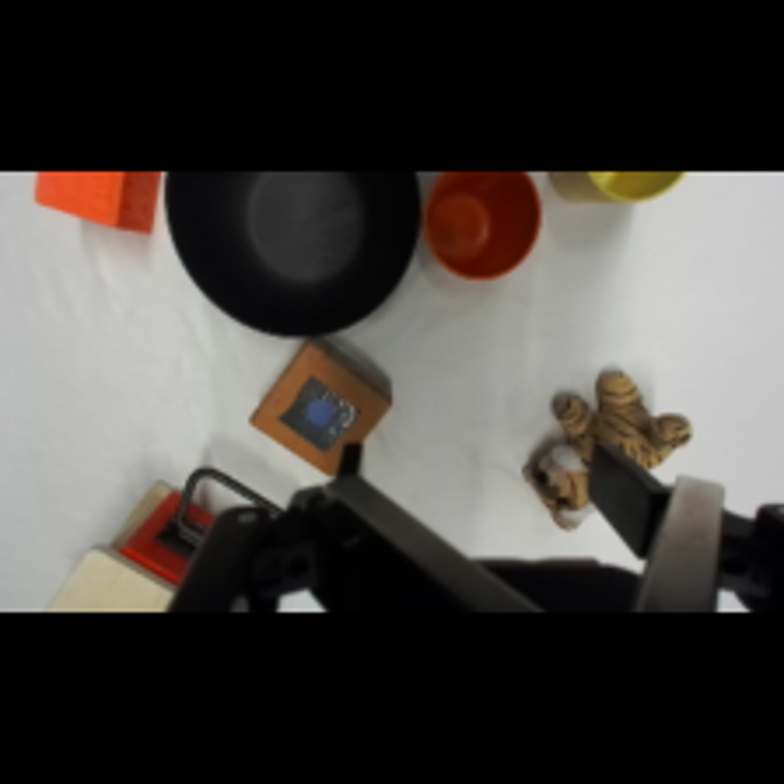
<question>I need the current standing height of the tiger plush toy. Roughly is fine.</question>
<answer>I'd say 7cm.</answer>
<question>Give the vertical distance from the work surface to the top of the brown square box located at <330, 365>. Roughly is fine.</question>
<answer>It reaches 4cm.</answer>
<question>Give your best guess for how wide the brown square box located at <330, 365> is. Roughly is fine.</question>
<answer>I'd put it at 9cm.</answer>
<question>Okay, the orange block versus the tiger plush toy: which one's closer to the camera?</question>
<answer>Closer: the orange block</answer>
